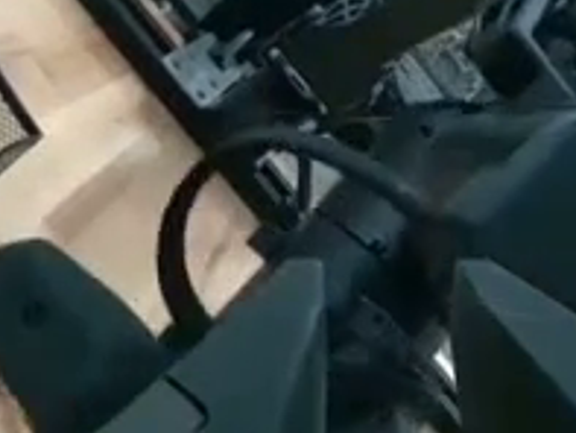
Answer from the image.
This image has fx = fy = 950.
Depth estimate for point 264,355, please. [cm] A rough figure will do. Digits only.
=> 8
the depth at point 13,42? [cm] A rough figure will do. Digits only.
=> 60
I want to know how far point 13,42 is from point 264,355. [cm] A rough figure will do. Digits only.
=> 56
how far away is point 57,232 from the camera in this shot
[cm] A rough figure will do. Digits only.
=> 49
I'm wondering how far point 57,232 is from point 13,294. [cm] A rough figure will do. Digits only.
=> 28
